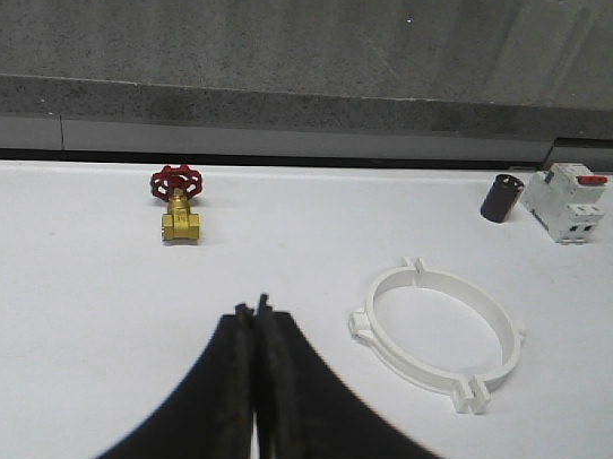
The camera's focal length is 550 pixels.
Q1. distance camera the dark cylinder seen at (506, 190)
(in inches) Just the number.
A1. 23.2

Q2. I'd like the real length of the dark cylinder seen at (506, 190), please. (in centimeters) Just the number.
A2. 5.1

